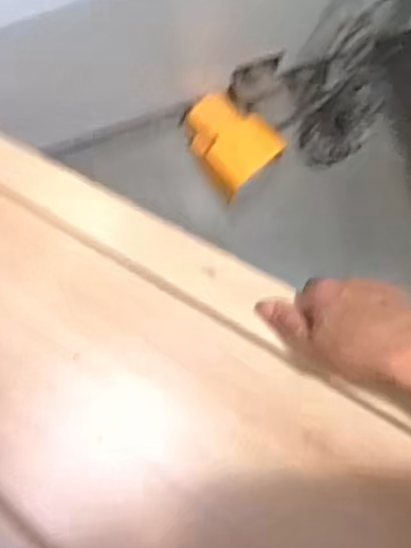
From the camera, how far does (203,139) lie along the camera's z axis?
137.4 centimetres

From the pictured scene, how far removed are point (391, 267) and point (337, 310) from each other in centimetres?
94.0

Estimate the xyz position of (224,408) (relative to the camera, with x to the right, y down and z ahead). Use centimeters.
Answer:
(1.7, 12.3, 61.6)

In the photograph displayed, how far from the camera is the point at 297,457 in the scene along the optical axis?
0.57m

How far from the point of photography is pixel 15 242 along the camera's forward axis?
2.529ft

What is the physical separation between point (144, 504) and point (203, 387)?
126 mm

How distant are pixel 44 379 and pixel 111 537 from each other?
0.589 ft

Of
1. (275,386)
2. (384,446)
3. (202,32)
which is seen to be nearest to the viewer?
(384,446)

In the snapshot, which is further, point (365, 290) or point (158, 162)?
point (158, 162)

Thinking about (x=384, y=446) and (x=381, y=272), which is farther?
(x=381, y=272)

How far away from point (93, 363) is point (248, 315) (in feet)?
0.59

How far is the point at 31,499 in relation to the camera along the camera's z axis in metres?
0.69

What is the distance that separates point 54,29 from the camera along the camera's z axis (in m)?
1.25

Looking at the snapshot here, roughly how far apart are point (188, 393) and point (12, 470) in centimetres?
22.5

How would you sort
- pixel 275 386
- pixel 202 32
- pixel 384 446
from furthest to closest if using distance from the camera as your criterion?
pixel 202 32, pixel 275 386, pixel 384 446

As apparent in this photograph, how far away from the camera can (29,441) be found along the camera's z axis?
2.317ft

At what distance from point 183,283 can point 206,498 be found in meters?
0.20

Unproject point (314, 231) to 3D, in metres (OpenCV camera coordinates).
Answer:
(0.227, -0.088, 1.440)

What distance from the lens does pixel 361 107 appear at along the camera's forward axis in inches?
53.97

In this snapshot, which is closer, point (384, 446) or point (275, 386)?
point (384, 446)

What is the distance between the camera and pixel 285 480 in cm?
57.9

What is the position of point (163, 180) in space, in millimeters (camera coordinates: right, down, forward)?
(-85, -189, 1386)

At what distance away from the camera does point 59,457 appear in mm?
682
